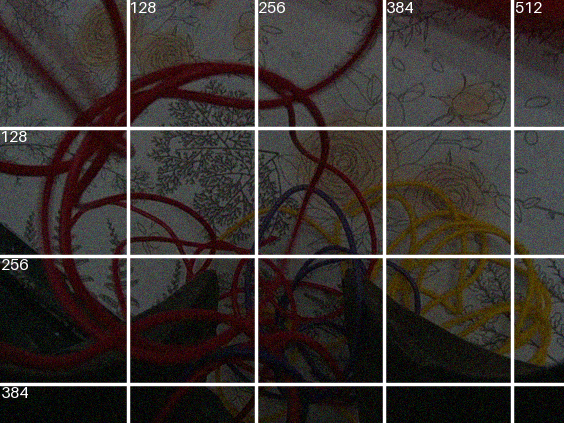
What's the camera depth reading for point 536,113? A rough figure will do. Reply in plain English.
Point 536,113 lies at roughly 6 inches from the camera.
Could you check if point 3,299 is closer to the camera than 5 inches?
no
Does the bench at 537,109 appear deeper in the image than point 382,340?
yes
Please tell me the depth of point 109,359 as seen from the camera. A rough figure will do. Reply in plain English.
Seen from the camera, point 109,359 lies at a depth of 3 inches.
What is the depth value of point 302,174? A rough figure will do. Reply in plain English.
The camera sees point 302,174 at a depth of 7 inches.
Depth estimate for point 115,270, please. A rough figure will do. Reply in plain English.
From where the picture was taken, point 115,270 is about 7 inches away.
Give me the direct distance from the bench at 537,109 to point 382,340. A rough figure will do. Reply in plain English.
The 3D distance between the bench at 537,109 and point 382,340 comes to 5 inches.
